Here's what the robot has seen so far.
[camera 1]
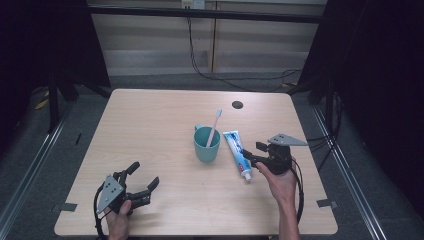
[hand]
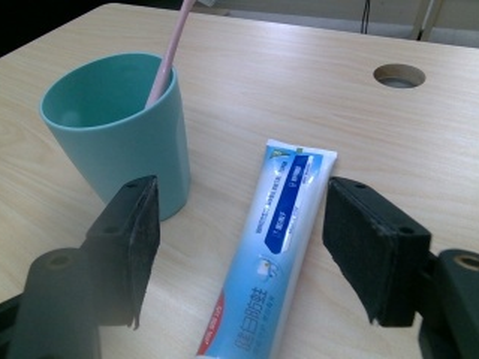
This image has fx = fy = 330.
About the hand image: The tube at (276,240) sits 0.195 metres from the camera.
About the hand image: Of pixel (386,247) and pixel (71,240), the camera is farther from pixel (71,240).
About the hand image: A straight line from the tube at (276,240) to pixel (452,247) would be 0.119 metres long.
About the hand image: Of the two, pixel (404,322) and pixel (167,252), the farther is pixel (167,252).
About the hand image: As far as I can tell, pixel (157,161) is 0.200 metres from the camera.
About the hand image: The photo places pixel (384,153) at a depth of 0.279 metres.
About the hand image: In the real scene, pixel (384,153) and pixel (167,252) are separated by 0.193 metres, point to point.
